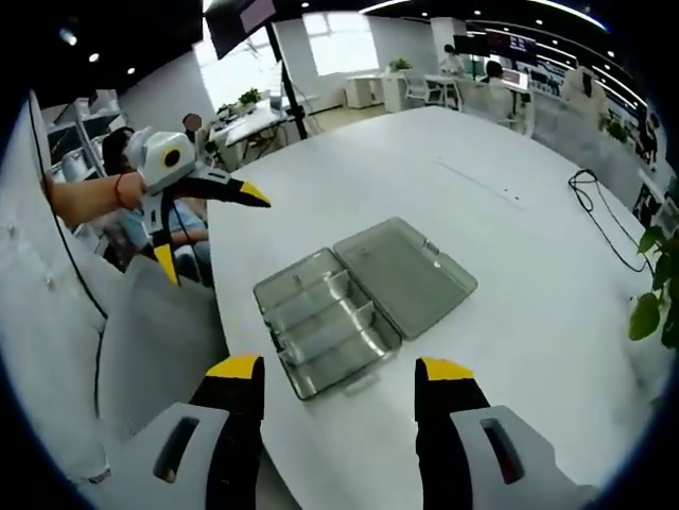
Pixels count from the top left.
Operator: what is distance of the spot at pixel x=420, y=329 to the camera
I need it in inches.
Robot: Approx. 8.2 in.
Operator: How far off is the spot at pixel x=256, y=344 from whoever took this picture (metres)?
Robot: Approx. 0.267 m.
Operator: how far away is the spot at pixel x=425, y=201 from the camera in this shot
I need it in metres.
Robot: Approx. 0.395 m.
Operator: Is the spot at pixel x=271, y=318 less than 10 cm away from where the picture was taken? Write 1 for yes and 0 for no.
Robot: 0
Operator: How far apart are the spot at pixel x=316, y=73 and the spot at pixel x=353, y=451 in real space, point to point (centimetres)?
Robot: Approx. 536.4 cm.
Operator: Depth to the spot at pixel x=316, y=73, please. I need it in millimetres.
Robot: Approx. 3538 mm.
